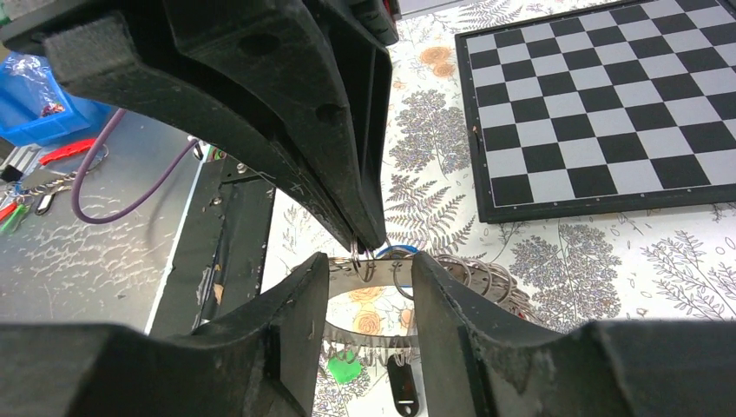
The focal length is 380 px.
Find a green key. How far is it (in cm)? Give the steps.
Location: (347, 369)
Opposite edges: (333, 374), (357, 361)
Size in pixels = sqrt((357 - 333)^2 + (374 - 361)^2) = 27 px
True size ≈ 2.4 cm
Depth = focal length * true size / size in pixels = 380 * 2.4 / 27 = 33.8 cm
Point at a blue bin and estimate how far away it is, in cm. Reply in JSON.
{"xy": [35, 95], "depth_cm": 66.9}
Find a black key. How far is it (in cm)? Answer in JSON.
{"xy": [404, 391], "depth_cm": 30.1}
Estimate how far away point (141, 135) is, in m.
0.626
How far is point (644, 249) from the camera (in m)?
0.321
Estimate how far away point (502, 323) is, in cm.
7.7
